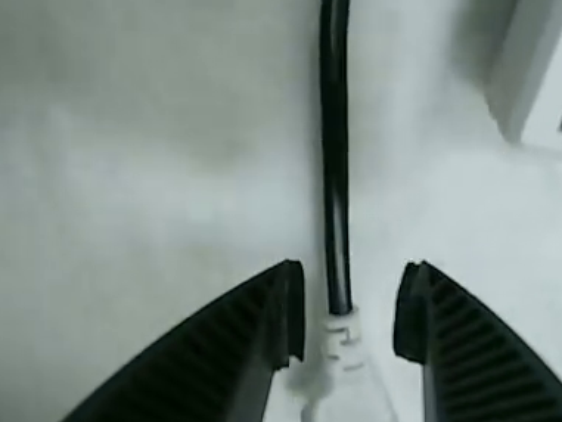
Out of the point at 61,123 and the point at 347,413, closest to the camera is the point at 61,123.
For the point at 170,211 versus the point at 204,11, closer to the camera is the point at 204,11.
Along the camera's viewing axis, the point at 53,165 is 144 mm out.
